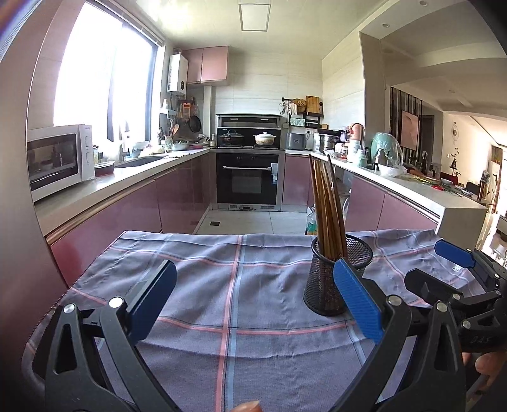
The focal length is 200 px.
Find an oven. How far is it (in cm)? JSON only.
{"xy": [249, 176], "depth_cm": 237.3}
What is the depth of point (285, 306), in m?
0.260
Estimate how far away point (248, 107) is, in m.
2.579
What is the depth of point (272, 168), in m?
2.317
